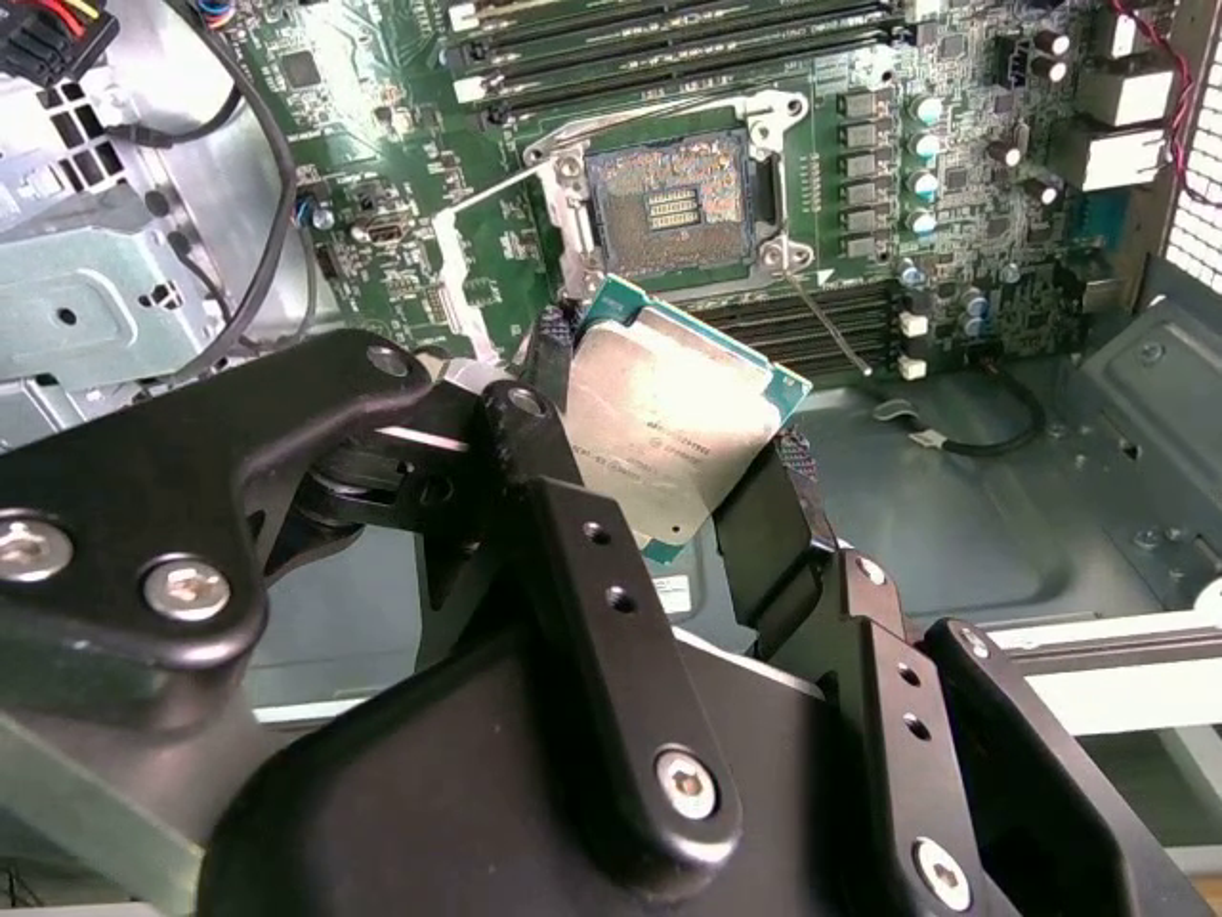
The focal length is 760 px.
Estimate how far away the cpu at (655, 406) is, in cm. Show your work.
True span: about 4.3 cm
Edge pixels: (574, 338), (740, 477)
Span in the image = sqrt((740 - 574)^2 + (477 - 338)^2) = 217 px
Depth = focal length * true span / span in the image = 760 * 4.3 / 217 = 15.1 cm
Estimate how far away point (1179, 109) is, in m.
0.236
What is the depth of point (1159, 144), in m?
0.243
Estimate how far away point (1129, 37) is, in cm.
23.7
